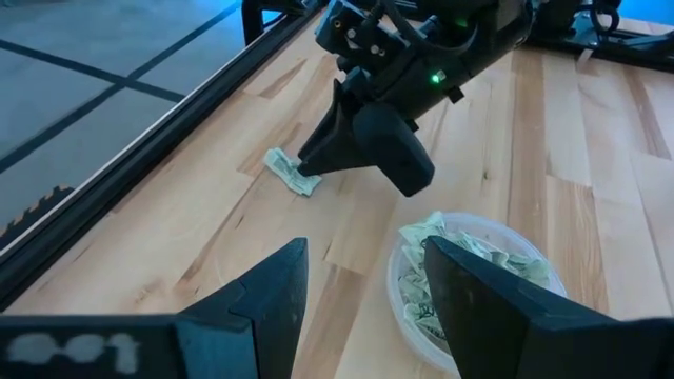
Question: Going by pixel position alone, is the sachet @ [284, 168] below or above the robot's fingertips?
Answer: The sachet @ [284, 168] appears above the robot's fingertips in the 2D image.

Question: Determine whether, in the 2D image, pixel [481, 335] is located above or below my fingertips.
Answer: In the 2D image, pixel [481, 335] is below the fingertips.

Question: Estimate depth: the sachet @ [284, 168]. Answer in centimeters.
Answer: Its depth is about 31.9 centimetres.

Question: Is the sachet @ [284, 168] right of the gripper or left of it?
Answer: From what I can see, left.

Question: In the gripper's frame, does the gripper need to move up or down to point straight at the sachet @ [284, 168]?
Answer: Move down.

